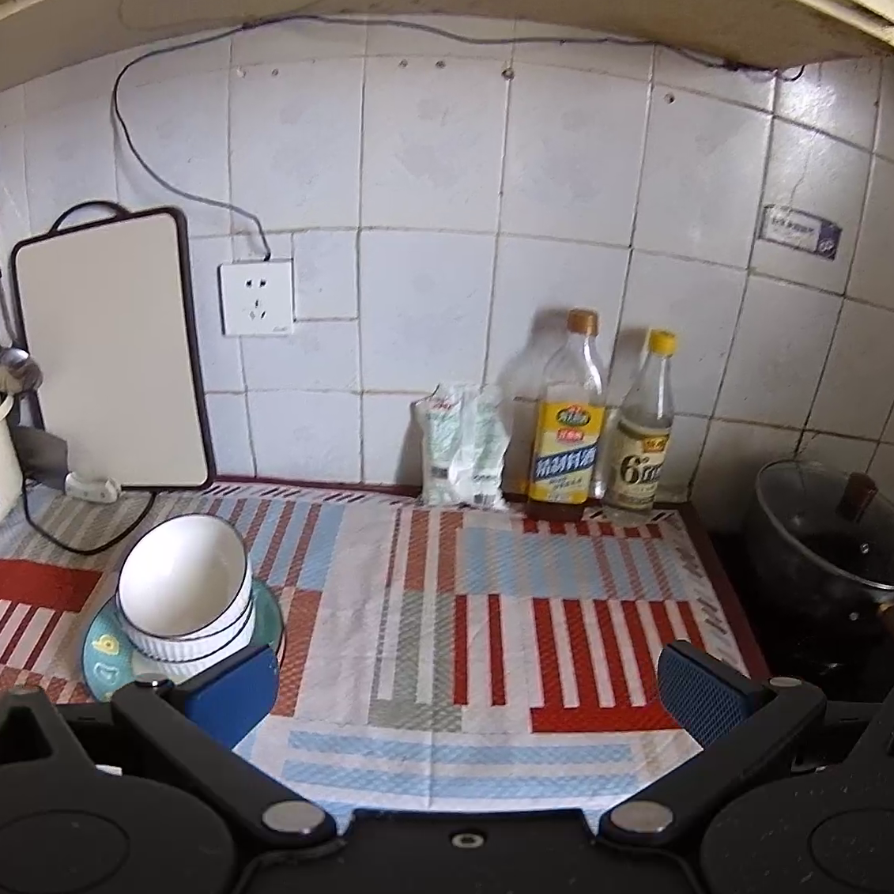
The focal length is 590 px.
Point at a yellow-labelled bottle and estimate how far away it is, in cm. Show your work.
Position in the image: (570, 403)
Opposite edges: (538, 411), (602, 418)
Span in pixels = √((602 − 538)² + (418 − 411)²) = 64 px
Real span ≈ 7.3 cm
Distance = focal length × real span ÷ span in pixels = 590 × 7.3 ÷ 64 = 67.3 cm
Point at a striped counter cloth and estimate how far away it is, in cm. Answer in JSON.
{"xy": [469, 657], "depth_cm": 54.8}
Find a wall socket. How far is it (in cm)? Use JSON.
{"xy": [258, 289], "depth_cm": 61.4}
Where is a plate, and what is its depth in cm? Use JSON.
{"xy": [109, 657], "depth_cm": 46.7}
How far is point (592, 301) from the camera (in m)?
0.63
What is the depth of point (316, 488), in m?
0.75
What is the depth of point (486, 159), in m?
0.54
